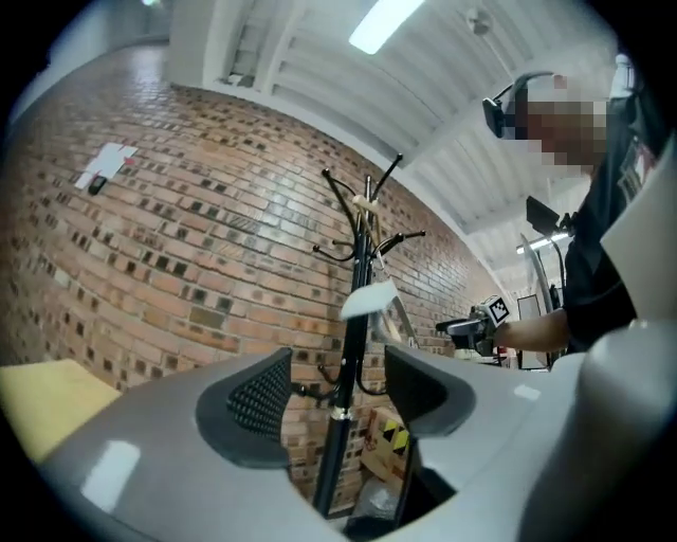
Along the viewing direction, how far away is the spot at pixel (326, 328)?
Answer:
61.3 cm from the camera.
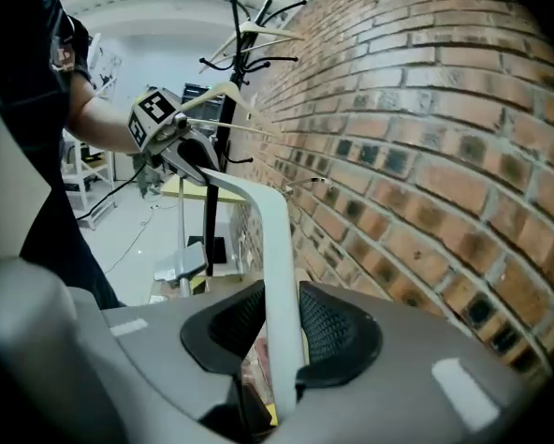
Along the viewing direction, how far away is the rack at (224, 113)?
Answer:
40.1 cm from the camera.
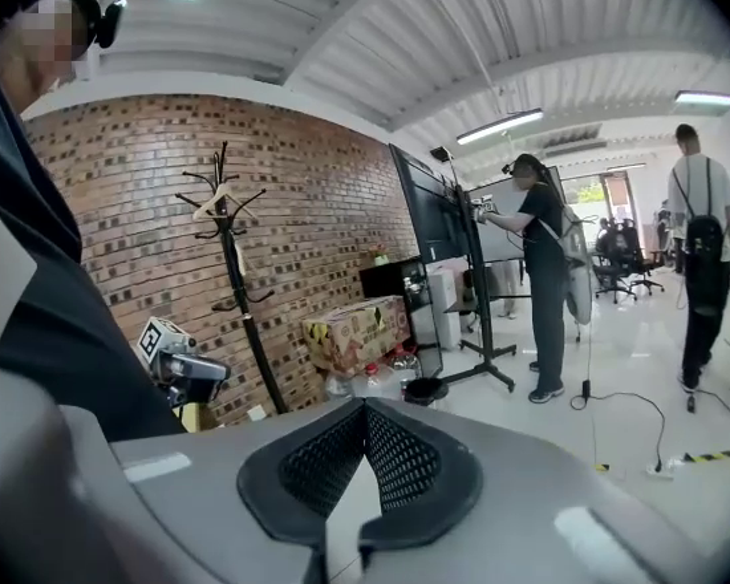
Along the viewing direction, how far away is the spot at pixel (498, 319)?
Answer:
242.9 cm from the camera.
